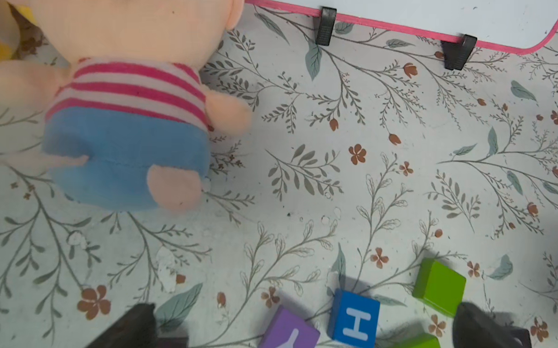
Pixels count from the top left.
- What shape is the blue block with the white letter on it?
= A cube
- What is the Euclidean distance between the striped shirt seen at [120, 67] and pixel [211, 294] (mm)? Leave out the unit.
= 141
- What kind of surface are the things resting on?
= A pale surface with a floral and leaf pattern
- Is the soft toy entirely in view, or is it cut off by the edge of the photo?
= It is cut off by the top edge of the photo.
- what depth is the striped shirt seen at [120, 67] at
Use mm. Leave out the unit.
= 173
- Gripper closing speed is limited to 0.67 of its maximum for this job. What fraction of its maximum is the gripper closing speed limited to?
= The gripper closing speed is limited to 0.67 of its maximum.
